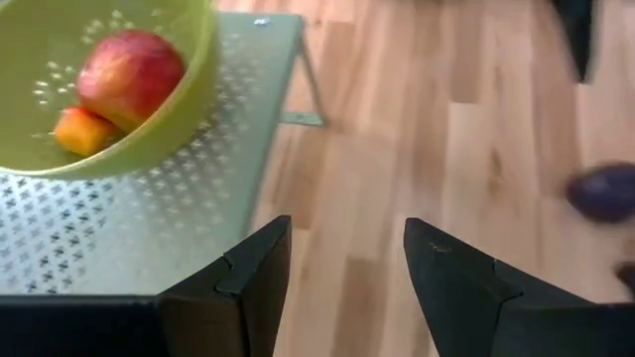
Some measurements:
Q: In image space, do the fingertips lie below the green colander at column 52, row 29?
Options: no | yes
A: yes
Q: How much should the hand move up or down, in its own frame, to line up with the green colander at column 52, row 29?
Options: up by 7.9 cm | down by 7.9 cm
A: up by 7.9 cm
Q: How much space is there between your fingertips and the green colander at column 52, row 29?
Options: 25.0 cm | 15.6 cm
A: 25.0 cm
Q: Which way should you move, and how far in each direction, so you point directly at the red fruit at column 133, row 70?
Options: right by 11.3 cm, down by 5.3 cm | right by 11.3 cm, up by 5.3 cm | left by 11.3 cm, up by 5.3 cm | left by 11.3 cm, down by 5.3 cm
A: left by 11.3 cm, up by 5.3 cm
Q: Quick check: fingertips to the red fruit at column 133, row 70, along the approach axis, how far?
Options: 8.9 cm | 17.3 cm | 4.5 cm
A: 8.9 cm
